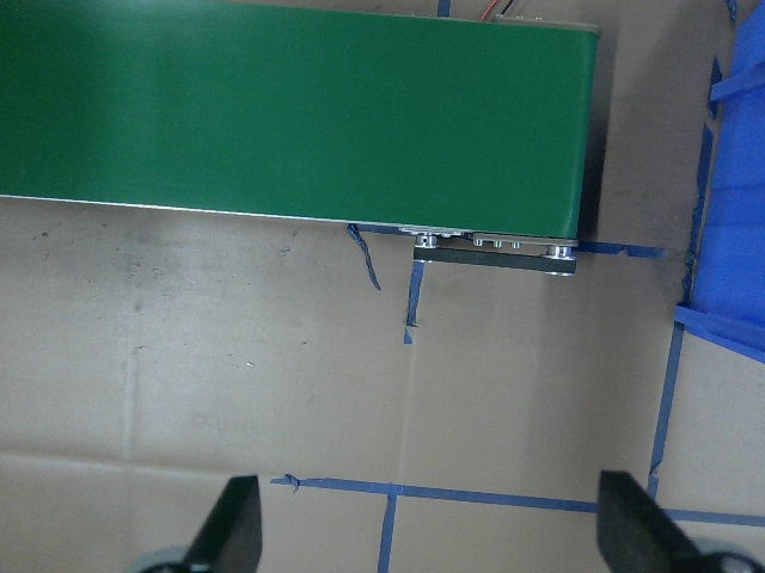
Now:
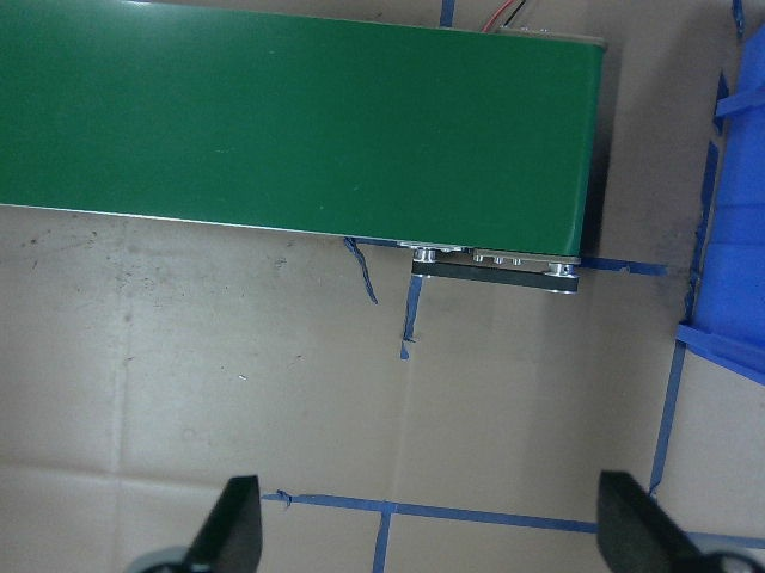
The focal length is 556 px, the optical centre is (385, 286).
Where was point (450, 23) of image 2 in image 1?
[447, 13]
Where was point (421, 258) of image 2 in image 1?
[422, 244]
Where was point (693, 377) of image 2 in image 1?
[692, 358]
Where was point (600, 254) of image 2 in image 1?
[598, 239]
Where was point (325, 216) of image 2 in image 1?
[328, 203]
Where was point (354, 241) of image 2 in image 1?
[357, 229]
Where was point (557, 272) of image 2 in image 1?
[555, 255]
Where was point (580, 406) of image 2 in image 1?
[581, 388]
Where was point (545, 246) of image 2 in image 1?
[543, 229]
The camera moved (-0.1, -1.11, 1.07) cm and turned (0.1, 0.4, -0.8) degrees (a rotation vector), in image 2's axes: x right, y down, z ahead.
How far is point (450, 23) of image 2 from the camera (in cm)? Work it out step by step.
Same point in image 1: (447, 13)
Lens distortion: small
Without the rotation = (447, 13) rotated by (-0.1, -0.4, 0.8) degrees = (447, 15)
Parallax in y = 15 − 23 = -8 px, too small to triangulate
Depth ≈ 45.7 cm
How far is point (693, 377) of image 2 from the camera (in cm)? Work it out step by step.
Same point in image 1: (692, 358)
Lens distortion: small
Without the rotation = (692, 358) rotated by (-0.1, -0.4, 0.8) degrees = (686, 363)
Parallax in y = 363 − 377 = -14 px
Pixels from centre = 363 − 286 = 77 px
Depth = (focal length × move down − pixels from centre × move ahead) / parallax = (556 × (-1.11) − 77 × 1.07) / (-14) = (-617.16 − 82.39) / (-14) = -699.55 / (-14) = 50.0 cm
